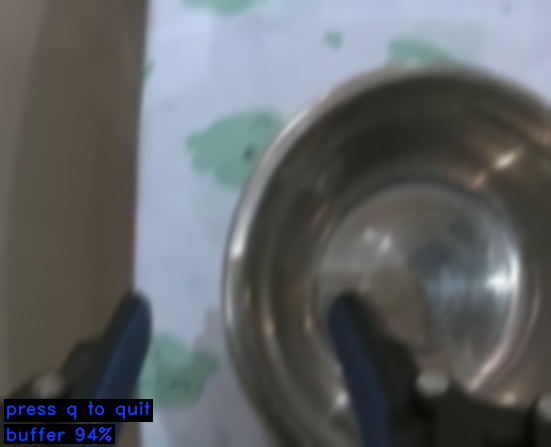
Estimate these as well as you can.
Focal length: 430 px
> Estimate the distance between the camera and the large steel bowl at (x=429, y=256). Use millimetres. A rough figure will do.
About 185 millimeters.
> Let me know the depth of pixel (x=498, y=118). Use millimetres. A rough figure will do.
About 166 millimeters.
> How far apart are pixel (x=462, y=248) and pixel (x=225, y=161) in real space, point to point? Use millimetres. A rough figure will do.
About 130 millimeters.
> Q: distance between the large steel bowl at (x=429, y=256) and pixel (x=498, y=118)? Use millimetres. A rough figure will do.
About 70 millimeters.
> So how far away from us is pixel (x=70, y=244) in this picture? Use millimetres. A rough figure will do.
About 567 millimeters.
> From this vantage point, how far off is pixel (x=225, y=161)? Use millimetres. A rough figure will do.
About 224 millimeters.
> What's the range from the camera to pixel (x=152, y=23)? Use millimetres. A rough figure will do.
About 250 millimeters.
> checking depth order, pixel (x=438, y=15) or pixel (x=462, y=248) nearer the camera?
Pixel (x=462, y=248).
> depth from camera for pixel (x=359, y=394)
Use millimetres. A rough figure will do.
About 89 millimeters.
